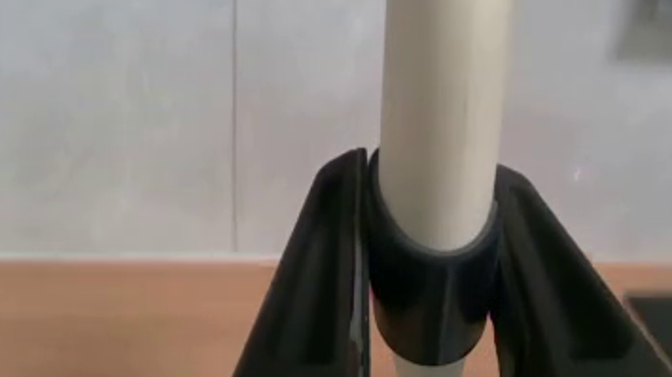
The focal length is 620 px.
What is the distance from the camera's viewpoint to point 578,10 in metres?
0.65

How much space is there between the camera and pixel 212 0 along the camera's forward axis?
2.017ft

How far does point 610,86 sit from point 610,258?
0.28 m

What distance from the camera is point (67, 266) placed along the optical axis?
715 mm

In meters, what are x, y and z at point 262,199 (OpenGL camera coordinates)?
(-0.088, -0.013, -0.758)

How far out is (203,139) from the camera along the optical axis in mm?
702

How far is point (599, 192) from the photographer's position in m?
0.80

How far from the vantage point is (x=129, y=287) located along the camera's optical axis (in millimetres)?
700

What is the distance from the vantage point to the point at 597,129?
2.429 feet

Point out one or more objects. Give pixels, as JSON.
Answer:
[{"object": "white knife", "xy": [447, 29]}]

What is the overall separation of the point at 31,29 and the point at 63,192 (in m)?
0.19

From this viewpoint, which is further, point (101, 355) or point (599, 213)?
point (599, 213)

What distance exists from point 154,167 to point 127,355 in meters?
0.21

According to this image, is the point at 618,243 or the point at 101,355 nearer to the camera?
the point at 101,355

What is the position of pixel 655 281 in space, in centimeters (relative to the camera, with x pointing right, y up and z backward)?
(44.1, -12.7, -82.0)

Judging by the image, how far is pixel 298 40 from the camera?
0.65m

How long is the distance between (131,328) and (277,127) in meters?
0.26
